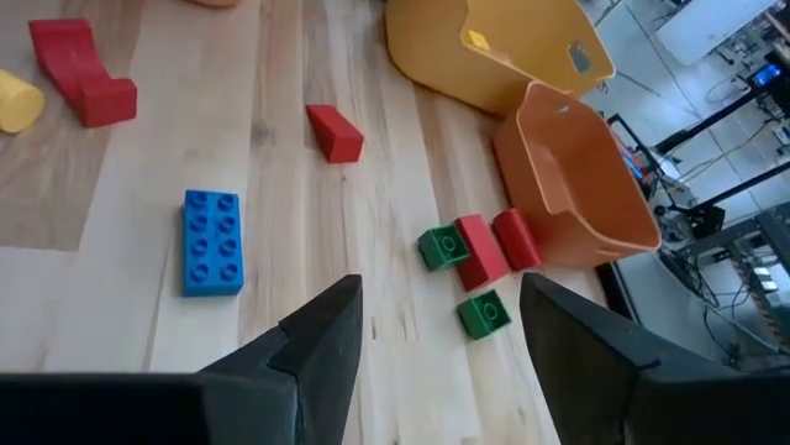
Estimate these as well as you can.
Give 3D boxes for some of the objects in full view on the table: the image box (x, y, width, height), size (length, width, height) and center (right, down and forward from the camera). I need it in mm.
blue toy brick: [183, 190, 61, 107]; [65, 31, 24]; [-114, 15, 249] mm
red curved block: [28, 19, 109, 108]; [65, 31, 31]; [-199, -92, 257] mm
red curved block: [306, 105, 58, 58]; [60, 29, 23]; [-54, -82, 352] mm
green toy brick: [418, 224, 51, 47]; [36, 35, 23]; [41, 24, 348] mm

